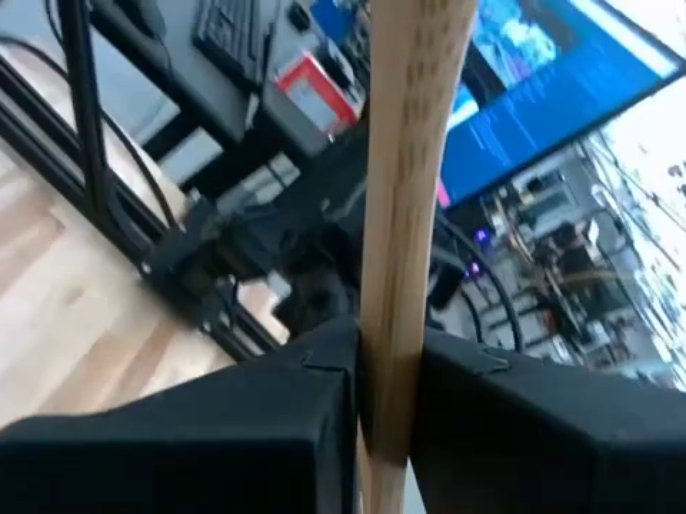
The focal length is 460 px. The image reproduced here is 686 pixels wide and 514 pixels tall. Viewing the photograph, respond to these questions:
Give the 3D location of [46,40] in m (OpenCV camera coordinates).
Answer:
(-0.405, -0.296, 0.624)

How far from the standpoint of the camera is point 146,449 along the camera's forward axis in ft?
0.114

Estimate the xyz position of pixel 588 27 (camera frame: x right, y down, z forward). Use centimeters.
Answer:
(40.8, -38.2, 77.5)

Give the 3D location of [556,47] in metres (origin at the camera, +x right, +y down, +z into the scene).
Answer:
(0.366, -0.358, 0.797)

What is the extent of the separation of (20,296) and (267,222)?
25.7 centimetres

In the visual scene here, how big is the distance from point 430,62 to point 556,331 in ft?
18.321

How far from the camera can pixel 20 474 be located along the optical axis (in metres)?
0.035

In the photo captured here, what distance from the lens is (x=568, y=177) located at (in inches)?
202.58

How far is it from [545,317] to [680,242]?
4.889ft

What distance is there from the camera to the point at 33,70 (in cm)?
57.8

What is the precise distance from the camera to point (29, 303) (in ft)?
1.466

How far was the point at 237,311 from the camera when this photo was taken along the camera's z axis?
666mm

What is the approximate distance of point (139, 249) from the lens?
57.3 centimetres

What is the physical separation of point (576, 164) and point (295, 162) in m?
5.075

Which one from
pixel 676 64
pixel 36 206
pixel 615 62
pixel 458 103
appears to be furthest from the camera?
pixel 458 103

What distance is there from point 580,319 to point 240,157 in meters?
5.038

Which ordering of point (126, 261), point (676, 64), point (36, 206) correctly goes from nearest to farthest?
point (36, 206), point (126, 261), point (676, 64)

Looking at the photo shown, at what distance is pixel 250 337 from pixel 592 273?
5.124 metres

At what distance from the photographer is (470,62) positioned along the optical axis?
0.927 m

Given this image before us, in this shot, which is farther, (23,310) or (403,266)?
(23,310)

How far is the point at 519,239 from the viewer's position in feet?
17.203

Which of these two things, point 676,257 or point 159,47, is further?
point 676,257

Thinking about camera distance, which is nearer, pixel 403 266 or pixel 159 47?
pixel 403 266
